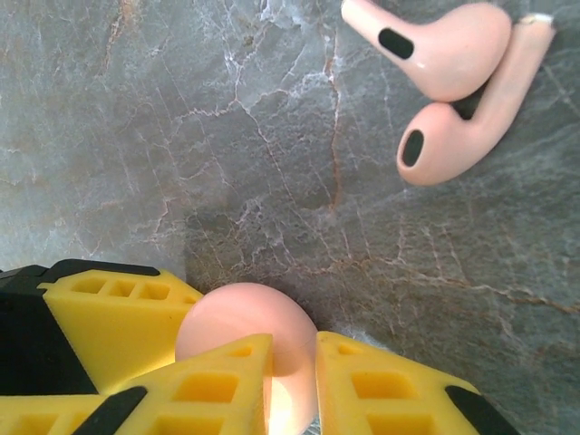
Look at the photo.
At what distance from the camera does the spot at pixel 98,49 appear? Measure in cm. ~14.1cm
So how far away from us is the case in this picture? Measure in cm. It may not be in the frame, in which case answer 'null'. ~9.9cm
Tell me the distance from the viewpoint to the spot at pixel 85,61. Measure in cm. ~14.9cm
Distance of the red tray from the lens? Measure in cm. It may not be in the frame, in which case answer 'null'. null
